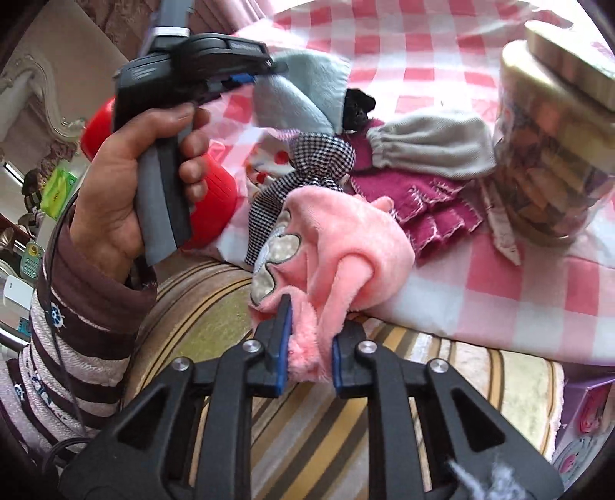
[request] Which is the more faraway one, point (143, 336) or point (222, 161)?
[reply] point (222, 161)
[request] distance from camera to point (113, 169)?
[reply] 3.5 inches
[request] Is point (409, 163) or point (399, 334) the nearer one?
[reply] point (399, 334)
